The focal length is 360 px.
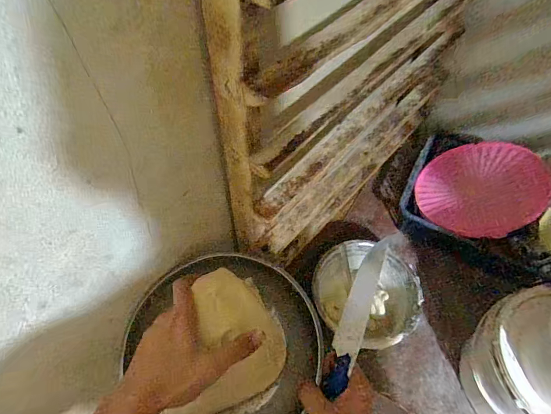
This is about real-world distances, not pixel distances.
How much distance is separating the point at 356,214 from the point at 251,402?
0.495 m

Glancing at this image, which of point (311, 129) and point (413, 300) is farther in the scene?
point (413, 300)

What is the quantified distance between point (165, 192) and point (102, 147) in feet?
0.366

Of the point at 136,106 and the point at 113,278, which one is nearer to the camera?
the point at 136,106

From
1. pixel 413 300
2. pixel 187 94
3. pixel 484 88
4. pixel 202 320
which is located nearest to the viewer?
pixel 187 94

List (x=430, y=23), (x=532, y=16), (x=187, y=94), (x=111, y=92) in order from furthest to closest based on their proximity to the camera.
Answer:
(x=532, y=16), (x=430, y=23), (x=187, y=94), (x=111, y=92)

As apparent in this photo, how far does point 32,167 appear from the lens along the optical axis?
266mm

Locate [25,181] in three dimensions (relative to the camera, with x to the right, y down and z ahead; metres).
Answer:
(-0.185, -0.019, 0.268)

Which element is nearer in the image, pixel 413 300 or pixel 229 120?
pixel 229 120

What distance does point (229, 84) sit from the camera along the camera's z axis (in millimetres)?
328

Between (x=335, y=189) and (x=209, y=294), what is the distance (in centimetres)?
31.9

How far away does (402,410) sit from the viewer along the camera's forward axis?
24.99 inches

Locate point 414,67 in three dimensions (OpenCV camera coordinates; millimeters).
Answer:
(249, -249, 647)

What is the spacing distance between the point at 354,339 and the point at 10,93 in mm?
404

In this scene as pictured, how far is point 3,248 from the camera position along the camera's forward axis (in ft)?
0.936

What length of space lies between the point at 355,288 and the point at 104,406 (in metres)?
0.290

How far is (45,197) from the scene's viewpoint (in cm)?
29.0

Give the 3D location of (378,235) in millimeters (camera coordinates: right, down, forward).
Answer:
(233, 64, 818)

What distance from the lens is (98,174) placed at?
0.317m

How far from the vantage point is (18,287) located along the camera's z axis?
1.047ft

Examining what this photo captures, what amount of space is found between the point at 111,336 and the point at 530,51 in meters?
0.957

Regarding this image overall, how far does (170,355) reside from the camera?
1.182ft

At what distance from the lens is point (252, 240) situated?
1.842 feet
